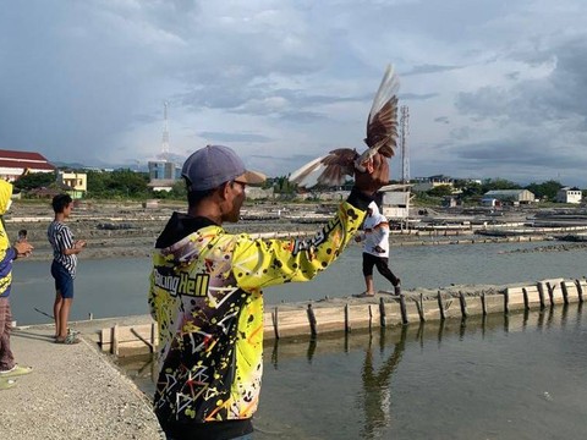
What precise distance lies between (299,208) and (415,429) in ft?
218

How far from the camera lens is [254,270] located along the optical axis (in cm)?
198

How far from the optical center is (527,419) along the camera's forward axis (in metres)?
7.07

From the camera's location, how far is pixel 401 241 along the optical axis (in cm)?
3788

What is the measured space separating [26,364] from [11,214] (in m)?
42.6

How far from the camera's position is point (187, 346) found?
2.08m

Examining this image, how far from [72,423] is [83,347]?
2524mm

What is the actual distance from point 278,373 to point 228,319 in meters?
7.01

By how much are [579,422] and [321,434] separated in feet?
10.3

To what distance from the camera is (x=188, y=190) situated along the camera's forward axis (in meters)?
2.15

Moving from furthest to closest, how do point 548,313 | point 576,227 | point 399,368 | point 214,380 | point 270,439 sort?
point 576,227 → point 548,313 → point 399,368 → point 270,439 → point 214,380

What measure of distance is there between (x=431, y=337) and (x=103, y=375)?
6741 mm

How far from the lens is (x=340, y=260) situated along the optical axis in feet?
91.9

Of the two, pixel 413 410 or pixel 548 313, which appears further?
pixel 548 313

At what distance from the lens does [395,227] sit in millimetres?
44844

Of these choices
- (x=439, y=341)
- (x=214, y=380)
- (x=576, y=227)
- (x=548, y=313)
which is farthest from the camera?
(x=576, y=227)

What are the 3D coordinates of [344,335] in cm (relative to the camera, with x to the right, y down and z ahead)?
(94, 214, 1091)

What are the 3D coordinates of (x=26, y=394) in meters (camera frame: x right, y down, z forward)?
(-2.48, 1.62, 5.52)

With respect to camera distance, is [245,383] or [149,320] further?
[149,320]

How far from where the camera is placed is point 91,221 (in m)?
42.6

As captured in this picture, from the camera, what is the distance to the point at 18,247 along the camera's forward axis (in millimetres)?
5638

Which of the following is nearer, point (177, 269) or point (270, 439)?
point (177, 269)

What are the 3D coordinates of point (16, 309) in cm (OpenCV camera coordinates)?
(-671, 218, 1439)
